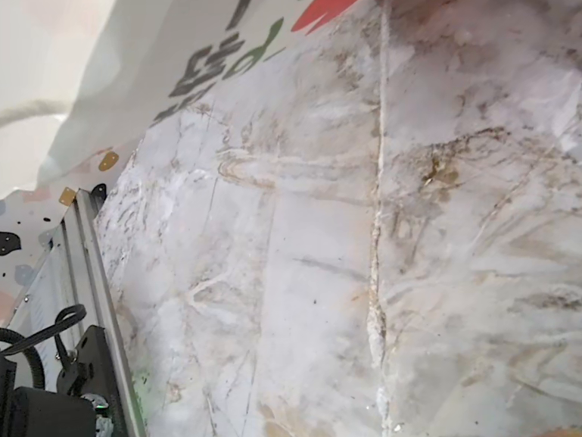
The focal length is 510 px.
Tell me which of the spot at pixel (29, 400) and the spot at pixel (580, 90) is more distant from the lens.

the spot at pixel (29, 400)

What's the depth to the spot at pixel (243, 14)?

about 0.126 m

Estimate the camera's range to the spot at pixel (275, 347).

about 0.279 m

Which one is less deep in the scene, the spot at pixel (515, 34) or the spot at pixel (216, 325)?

the spot at pixel (515, 34)

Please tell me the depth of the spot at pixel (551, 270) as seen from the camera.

about 0.192 m

